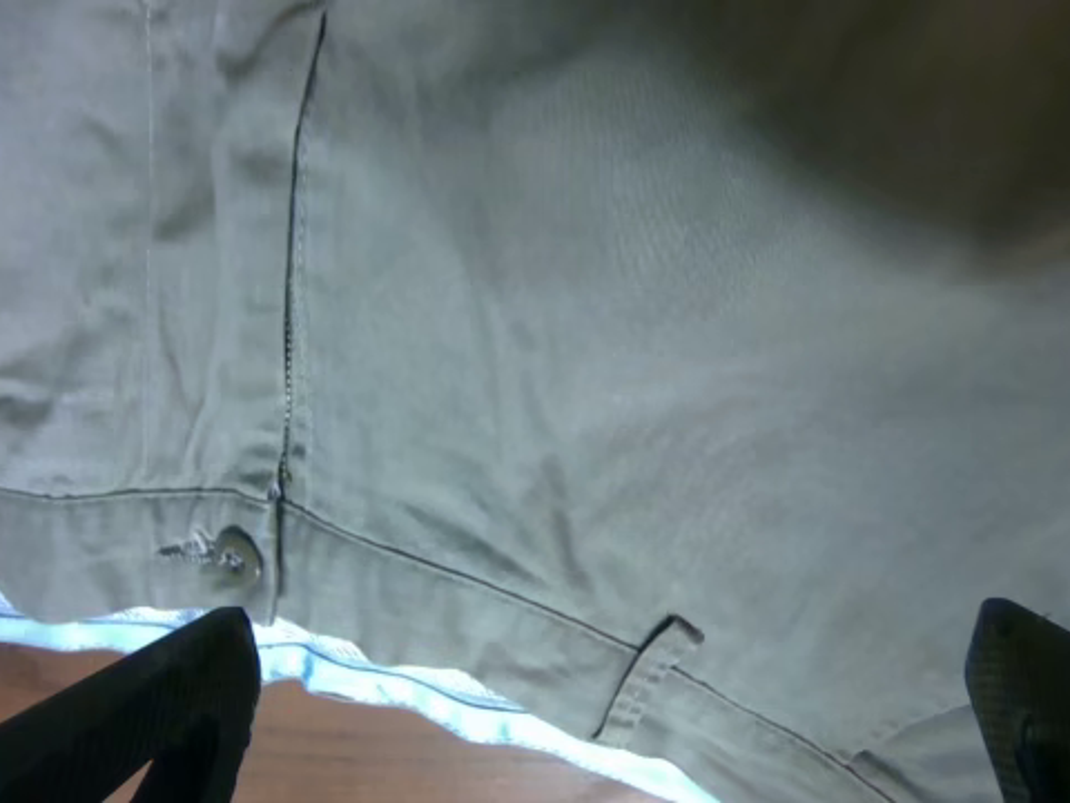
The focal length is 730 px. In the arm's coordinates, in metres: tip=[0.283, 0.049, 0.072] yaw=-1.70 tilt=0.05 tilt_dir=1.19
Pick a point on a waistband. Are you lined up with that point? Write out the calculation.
Waistband: pixel (458, 603)
Going straight down, the gripper lands at: (626, 398)
Error right in the picture ~ -0.046 m
Error up in the picture ~ -0.065 m
Picture right, in the arm's axes = (cos(yaw), sin(yaw)) = (cos(-1.70), sin(-1.70)) = (-0.129, -0.992)
Picture up, in the arm's axes = (-sin(yaw), cos(yaw)) = (0.992, -0.129)
Move = error right * picture right + error up * picture up = -0.046 * (-0.129, -0.992) + (-0.065) * (0.992, -0.129) = (-0.059, 0.054) m
New position = tip + move = (0.283, 0.049) + (-0.059, 0.054) = (0.224, 0.103) m
Length of the move = sqrt((-0.059)**2 + 0.054**2) = 0.080 m
Lined up (within 0.02 m)? 0.080 >= 0.02, so no
